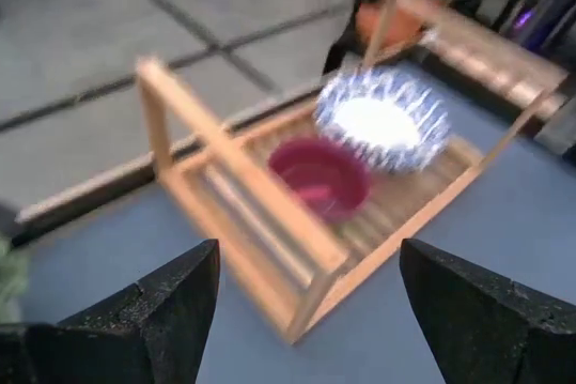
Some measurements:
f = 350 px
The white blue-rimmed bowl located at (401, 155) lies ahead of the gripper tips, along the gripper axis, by 34.1 centimeters.
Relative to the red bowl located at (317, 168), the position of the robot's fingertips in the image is lower.
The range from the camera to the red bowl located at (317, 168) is 45.7 centimeters.
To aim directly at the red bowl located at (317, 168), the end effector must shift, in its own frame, down.
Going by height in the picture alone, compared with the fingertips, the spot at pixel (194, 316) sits lower.
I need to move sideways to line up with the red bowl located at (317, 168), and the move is 3.8 centimeters to the right.
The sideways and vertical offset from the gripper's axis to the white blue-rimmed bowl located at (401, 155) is 14.5 centimeters to the right and 4.9 centimeters down.
